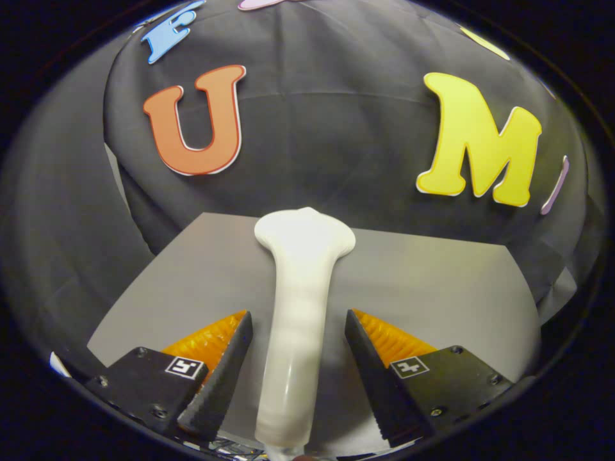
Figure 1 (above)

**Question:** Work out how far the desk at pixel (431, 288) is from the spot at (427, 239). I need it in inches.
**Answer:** I'd say 2.9 inches.

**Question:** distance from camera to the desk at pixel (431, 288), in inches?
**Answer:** 6.0 inches from the camera.

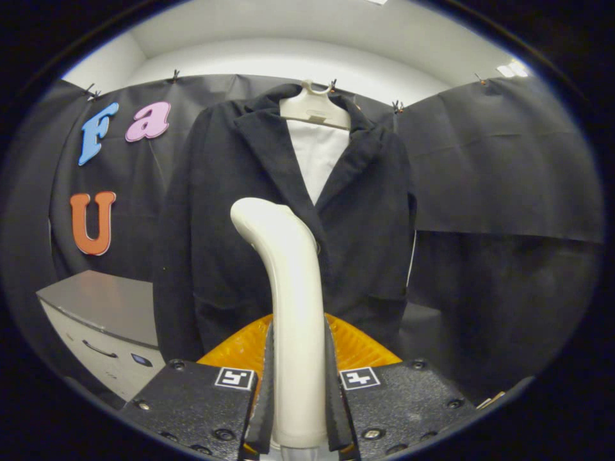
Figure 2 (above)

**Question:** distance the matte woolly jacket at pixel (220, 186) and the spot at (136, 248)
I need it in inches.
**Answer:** I get 24.1 inches.

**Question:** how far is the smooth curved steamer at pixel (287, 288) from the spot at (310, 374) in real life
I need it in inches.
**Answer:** Close to 2.2 inches.

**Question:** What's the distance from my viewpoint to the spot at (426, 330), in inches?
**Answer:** About 29.5 inches from the camera.

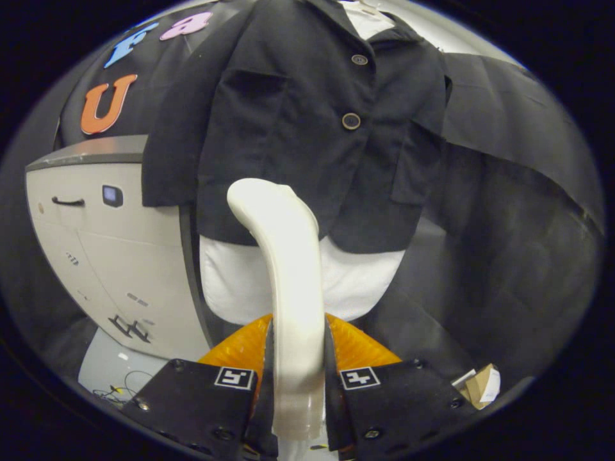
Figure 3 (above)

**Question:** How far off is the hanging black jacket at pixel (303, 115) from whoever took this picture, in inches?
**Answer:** It's about 8.3 inches away.

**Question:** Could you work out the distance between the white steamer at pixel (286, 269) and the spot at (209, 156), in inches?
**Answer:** Approximately 7.5 inches.

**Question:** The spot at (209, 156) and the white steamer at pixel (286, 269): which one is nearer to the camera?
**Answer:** The white steamer at pixel (286, 269), I think.

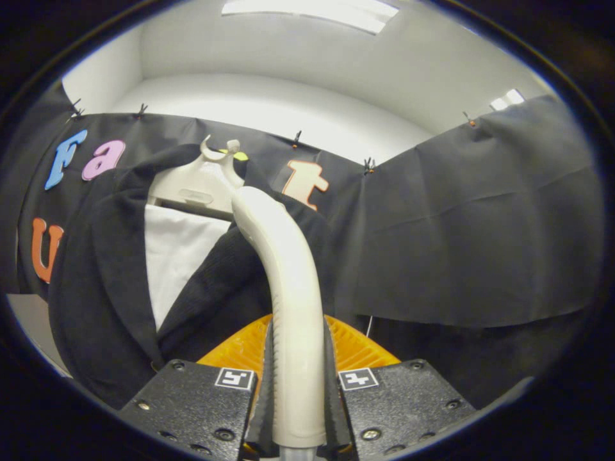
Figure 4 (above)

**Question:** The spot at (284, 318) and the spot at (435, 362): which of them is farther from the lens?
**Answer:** The spot at (435, 362) is more distant.

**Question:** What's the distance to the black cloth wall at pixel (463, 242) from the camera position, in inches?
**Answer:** It's about 16.9 inches away.

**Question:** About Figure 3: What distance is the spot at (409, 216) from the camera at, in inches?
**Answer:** Roughly 12.7 inches.

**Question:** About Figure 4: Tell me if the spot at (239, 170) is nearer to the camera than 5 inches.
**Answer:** No.

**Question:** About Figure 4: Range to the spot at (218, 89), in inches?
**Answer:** That's 41.3 inches.

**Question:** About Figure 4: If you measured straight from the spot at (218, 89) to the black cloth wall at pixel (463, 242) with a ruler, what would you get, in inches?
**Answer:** The distance is about 68.7 inches.

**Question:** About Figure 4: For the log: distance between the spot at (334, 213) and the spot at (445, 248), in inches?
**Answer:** It's about 20.6 inches.

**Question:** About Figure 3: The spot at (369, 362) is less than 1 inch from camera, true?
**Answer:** No.

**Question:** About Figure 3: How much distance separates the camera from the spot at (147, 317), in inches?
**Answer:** Somewhere near 14.2 inches.

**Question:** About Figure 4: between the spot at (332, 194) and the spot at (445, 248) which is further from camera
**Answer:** The spot at (332, 194) is farther.

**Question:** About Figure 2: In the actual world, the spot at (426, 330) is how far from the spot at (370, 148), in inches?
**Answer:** My estimate is 37.6 inches.

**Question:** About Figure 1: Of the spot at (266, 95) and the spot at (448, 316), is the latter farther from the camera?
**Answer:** No.

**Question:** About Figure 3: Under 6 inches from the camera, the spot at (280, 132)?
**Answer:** No.

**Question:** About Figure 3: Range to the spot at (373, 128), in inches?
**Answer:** Looks like 9.6 inches.

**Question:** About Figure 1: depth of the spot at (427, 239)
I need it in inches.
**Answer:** 8.0 inches or so.

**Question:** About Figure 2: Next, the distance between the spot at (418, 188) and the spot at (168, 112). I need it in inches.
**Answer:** Just about 45.9 inches.

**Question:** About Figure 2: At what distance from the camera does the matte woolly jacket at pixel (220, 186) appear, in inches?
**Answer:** It's roughly 9.8 inches from the lens.

